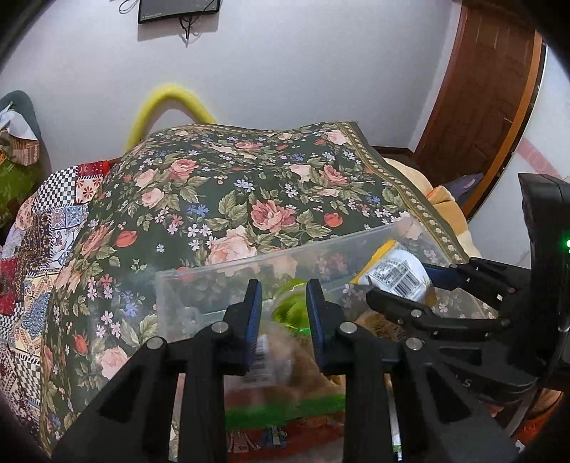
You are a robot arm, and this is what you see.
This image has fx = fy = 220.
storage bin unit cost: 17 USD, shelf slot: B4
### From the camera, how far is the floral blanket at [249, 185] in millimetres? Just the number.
283

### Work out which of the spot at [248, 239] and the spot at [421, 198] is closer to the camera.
spot at [248, 239]

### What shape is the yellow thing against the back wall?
A curved arch

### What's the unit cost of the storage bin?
17 USD

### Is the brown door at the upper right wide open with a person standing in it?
No, nobody is standing at the door.

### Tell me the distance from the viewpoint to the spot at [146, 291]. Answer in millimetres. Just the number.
179

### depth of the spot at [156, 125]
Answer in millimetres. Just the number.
941

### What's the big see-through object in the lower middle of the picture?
A clear plastic bin

